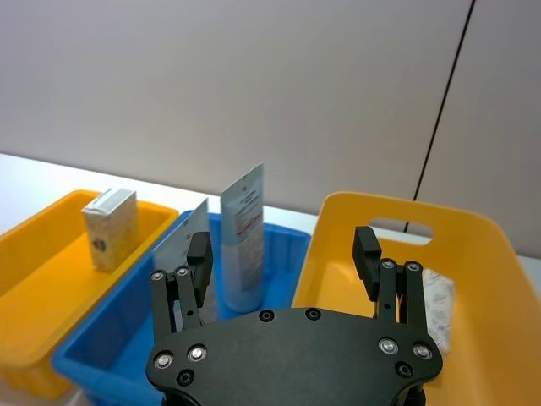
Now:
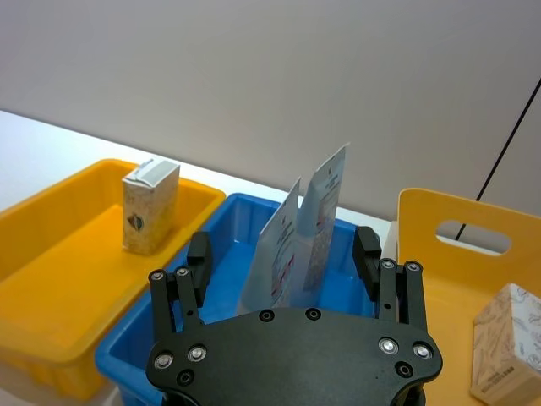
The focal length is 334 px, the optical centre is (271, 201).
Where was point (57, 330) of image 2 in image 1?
[34, 342]
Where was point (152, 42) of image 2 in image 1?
[112, 80]
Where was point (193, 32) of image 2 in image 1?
[146, 69]
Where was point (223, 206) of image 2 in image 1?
[176, 223]
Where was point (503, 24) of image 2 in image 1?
[406, 41]
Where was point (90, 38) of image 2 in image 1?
[57, 81]
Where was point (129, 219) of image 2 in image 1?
[94, 243]
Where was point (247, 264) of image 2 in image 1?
hidden
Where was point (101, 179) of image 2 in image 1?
[72, 209]
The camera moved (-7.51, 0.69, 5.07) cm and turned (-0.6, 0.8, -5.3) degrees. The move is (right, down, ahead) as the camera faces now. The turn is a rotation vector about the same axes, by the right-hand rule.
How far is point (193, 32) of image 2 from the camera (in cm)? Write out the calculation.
Same point in image 1: (146, 69)
Lens distortion: small
Corrected for the turn = (146, 69) rotated by (0.6, -0.8, 5.3) degrees = (153, 53)
Shift in x = 153 - 193 = -40 px
Pixels from centre = 153 - 271 = -118 px
Depth = (focal length * move right - pixels from centre * move ahead) / shift = (334 * (-7.51) - (-118) * 5.07) / (-40) = (-2508.34 - (-598.26)) / (-40) = -1910.08 / (-40) = 47.8 cm
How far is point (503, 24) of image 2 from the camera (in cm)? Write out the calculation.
Same point in image 1: (406, 41)
Lens distortion: small
Corrected for the turn = (406, 41) rotated by (0.6, -0.8, 5.3) degrees = (416, 51)
Shift in x = 416 - 503 = -87 px
Pixels from centre = 416 - 271 = 145 px
Depth = (focal length * move right - pixels from centre * move ahead) / shift = (334 * (-7.51) - 145 * 5.07) / (-87) = (-2508.34 - 735.15) / (-87) = -3243.49 / (-87) = 37.3 cm
